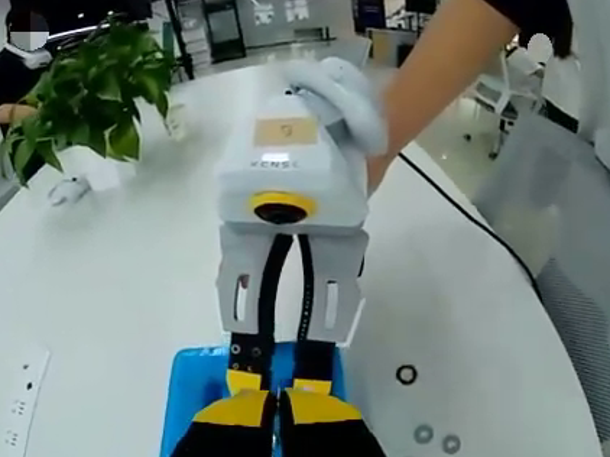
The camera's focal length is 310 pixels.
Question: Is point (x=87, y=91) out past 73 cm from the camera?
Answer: no

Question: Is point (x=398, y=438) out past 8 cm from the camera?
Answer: yes

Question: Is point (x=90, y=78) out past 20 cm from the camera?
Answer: yes

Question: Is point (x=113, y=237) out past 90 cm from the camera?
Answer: no

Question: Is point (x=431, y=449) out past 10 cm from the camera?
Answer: yes

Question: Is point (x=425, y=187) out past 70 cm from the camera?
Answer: no

